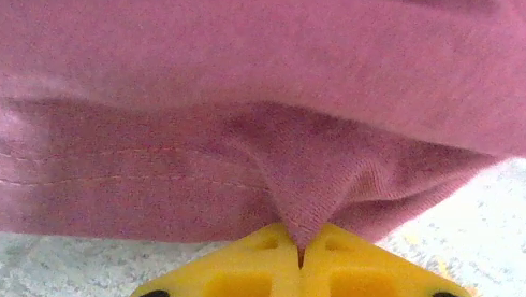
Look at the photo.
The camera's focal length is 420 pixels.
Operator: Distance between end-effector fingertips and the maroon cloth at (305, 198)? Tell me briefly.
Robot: Close to 14 millimeters.
